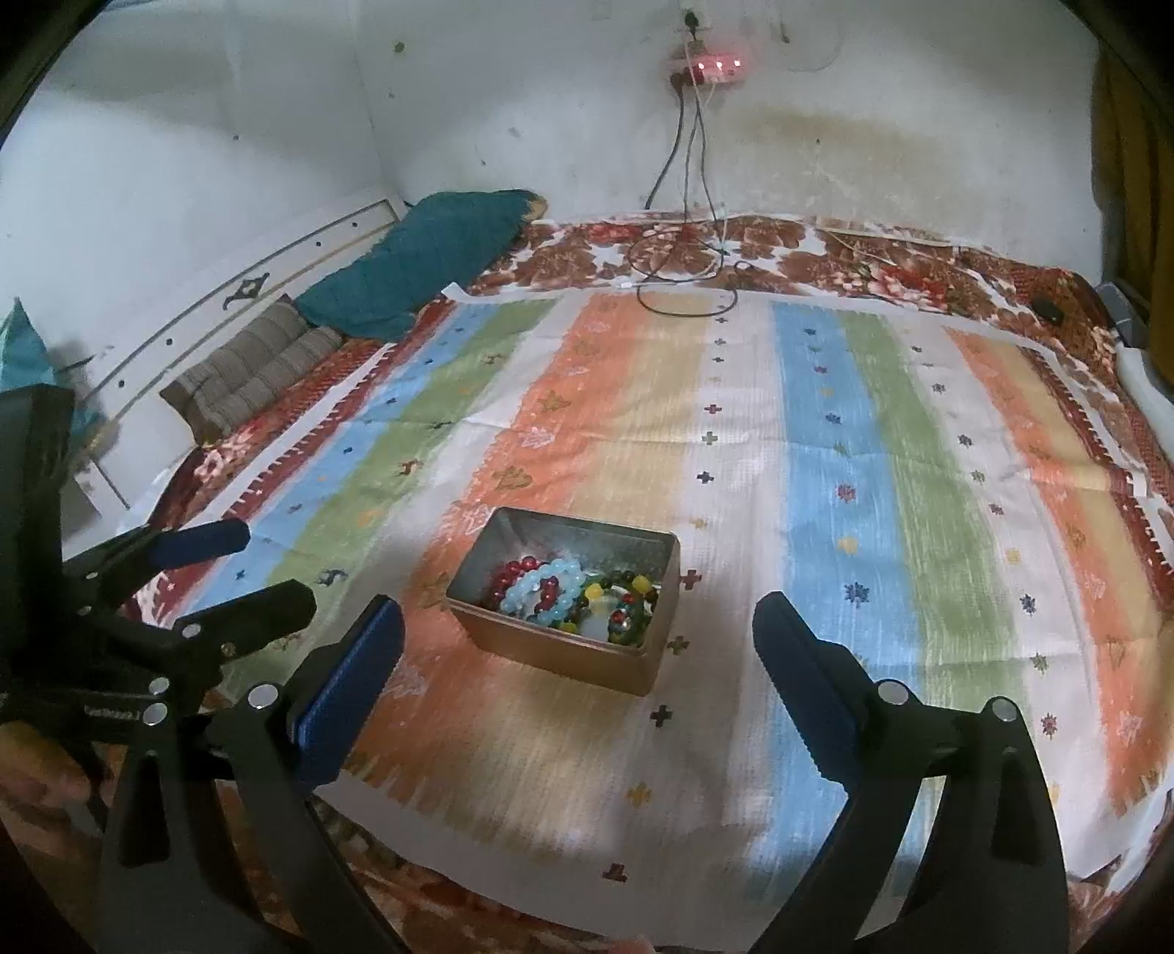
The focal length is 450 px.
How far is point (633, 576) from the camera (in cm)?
33.0
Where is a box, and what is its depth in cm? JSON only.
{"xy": [511, 534], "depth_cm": 35.4}
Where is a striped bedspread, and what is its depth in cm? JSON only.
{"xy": [915, 475], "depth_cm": 37.0}
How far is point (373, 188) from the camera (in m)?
1.03
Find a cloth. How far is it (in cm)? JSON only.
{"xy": [454, 233], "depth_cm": 90.9}
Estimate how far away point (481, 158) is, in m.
0.99
